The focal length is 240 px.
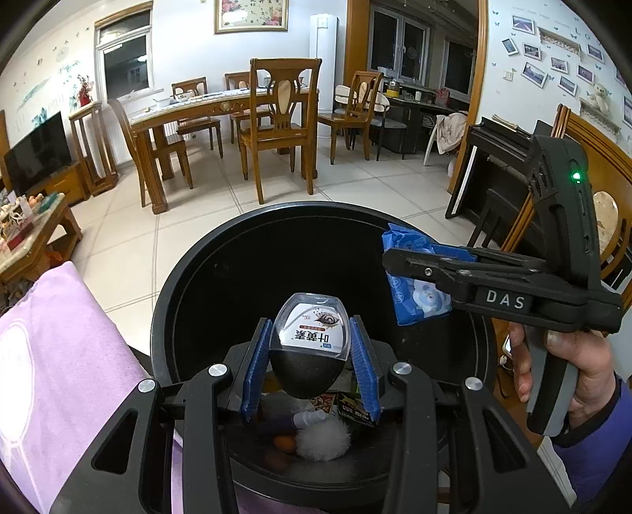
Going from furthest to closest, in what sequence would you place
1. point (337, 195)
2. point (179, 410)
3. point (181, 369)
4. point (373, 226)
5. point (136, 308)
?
point (337, 195), point (136, 308), point (373, 226), point (181, 369), point (179, 410)

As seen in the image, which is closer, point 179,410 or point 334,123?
point 179,410

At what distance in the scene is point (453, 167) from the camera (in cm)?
222.3

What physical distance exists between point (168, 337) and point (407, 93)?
11.618 feet

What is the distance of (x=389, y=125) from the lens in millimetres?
2224

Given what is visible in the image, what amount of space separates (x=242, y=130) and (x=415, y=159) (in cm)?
211.4

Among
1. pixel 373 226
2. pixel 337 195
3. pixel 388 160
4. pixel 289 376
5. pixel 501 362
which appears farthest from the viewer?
pixel 388 160

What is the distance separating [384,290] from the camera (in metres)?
0.296

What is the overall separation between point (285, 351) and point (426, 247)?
0.147 m

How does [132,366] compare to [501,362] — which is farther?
[501,362]

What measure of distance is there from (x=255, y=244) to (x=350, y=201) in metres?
1.613

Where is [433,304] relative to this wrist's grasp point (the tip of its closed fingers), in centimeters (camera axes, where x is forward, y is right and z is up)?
(5.6, 10.3, 0.2)

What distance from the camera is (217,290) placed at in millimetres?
218

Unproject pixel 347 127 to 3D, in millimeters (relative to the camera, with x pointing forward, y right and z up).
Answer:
(2185, 369, 1405)

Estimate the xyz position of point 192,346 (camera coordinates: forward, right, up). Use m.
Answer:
(0.171, -0.094, -0.065)

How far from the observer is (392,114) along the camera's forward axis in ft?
7.587

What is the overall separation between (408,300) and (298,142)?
1621 millimetres

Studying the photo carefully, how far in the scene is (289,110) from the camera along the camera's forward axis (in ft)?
4.380

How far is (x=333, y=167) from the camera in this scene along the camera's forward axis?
2208mm

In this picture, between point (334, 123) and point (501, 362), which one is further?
point (334, 123)

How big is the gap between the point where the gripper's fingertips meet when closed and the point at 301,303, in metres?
0.015

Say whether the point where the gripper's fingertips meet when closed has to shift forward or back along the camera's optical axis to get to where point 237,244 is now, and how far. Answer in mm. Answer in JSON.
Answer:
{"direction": "forward", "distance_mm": 102}

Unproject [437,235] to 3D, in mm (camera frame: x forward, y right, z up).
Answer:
(1535, 872, 210)

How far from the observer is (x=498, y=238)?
1.391 meters

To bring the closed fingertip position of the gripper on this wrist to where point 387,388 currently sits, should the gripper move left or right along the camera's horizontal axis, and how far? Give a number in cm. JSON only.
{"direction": "right", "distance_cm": 2.6}

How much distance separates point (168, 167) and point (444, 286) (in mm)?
2603

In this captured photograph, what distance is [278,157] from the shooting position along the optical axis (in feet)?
7.752
